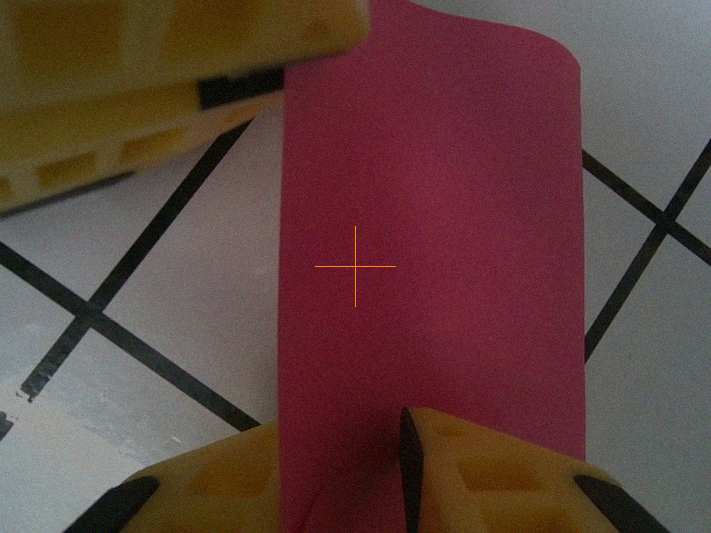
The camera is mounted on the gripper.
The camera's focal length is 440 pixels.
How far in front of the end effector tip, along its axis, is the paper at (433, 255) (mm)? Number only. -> 22
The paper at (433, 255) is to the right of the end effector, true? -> yes
